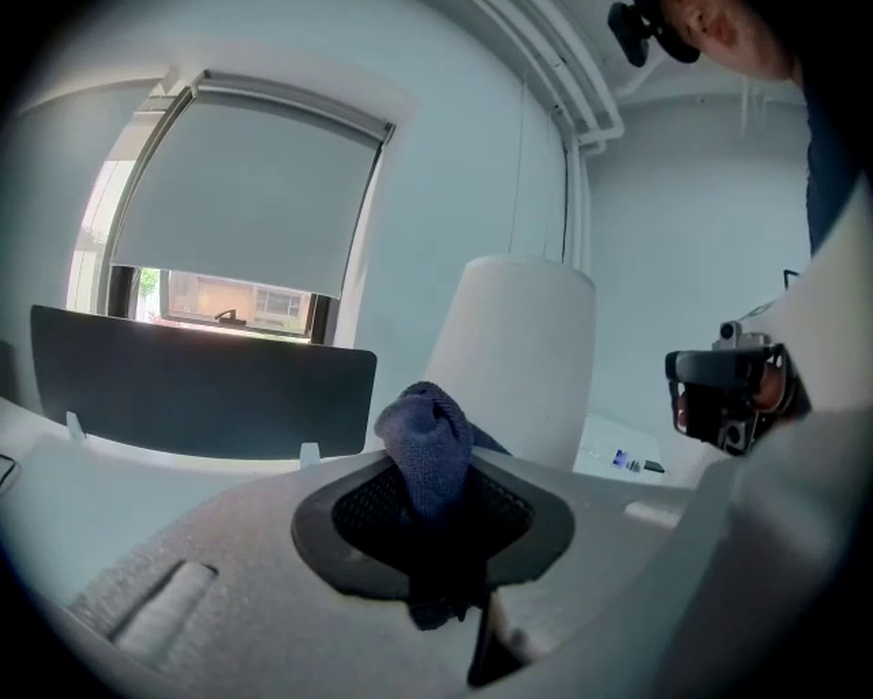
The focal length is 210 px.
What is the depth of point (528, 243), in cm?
82.6
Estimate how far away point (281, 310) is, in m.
0.71
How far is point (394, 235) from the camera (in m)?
0.46
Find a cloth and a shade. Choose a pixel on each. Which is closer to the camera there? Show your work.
Cloth: at (427, 438), depth ~ 8.4 cm
Shade: at (521, 358), depth ~ 11.8 cm
Depths: 8.4 < 11.8
Closer to the camera: cloth
